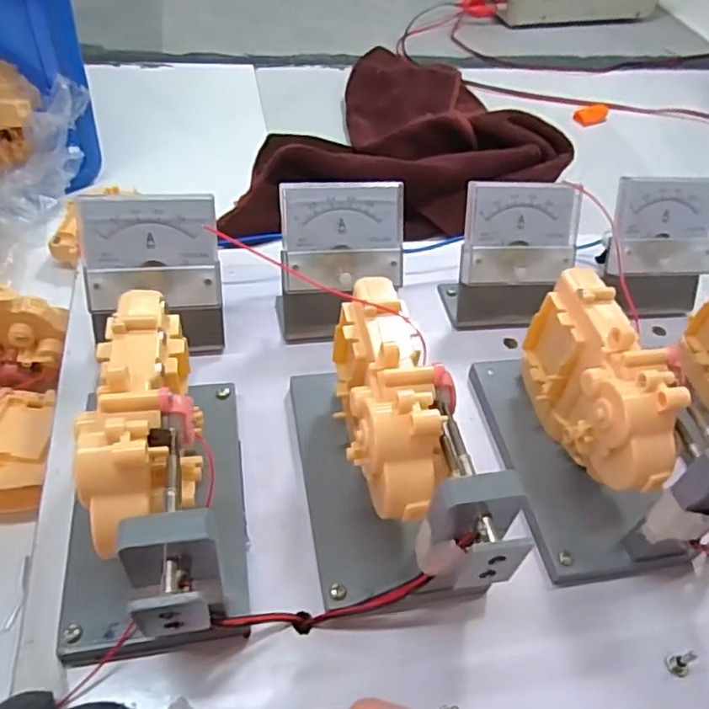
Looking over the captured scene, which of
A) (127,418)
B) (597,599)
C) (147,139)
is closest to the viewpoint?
(127,418)

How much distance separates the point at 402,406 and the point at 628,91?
774 millimetres

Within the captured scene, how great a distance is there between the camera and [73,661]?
226mm

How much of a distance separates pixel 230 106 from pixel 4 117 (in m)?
0.250

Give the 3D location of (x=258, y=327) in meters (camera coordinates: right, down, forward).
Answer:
(-0.053, -0.015, 0.345)

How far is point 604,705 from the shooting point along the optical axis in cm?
23.6

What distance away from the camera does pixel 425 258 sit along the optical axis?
0.409 metres

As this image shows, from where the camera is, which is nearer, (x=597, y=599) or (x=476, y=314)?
(x=597, y=599)

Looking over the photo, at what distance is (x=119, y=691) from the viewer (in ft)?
0.721

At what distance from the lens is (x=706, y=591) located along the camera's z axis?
271 millimetres

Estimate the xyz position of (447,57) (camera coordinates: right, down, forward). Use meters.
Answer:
(0.121, -0.386, 0.805)

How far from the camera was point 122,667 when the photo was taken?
0.231 meters

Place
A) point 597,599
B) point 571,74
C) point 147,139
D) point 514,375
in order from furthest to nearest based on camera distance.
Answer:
point 571,74 > point 147,139 > point 514,375 > point 597,599

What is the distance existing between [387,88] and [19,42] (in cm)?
34.1

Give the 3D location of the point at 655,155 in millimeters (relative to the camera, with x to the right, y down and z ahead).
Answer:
(333, -220, 684)

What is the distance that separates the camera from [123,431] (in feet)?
0.658

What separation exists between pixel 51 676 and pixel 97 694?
18 mm

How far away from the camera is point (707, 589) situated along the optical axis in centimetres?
27.1

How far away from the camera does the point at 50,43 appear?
0.462 metres

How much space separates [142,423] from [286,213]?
0.150m

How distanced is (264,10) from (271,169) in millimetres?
446

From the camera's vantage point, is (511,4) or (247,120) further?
(511,4)

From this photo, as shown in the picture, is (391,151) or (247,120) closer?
(391,151)
